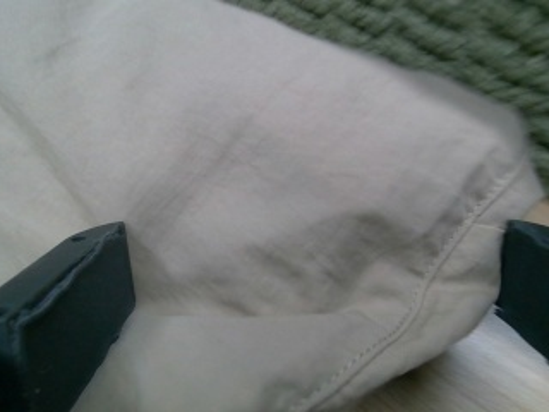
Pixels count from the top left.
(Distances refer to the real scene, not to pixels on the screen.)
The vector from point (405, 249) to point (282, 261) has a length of 1.3 inches.
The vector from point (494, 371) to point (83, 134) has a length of 6.1 inches.
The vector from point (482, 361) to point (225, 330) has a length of 3.0 inches.
